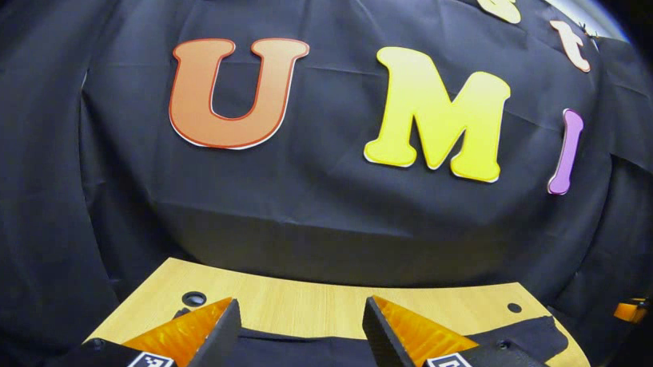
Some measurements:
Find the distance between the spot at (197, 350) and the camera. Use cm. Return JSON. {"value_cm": 7.2}
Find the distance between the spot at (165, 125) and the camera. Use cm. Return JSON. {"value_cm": 49.7}
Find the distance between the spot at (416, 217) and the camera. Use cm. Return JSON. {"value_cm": 58.0}
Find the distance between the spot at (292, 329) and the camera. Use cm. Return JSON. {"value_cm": 42.2}
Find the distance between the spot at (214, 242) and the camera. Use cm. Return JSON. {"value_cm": 56.5}
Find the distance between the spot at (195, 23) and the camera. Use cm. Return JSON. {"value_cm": 46.0}
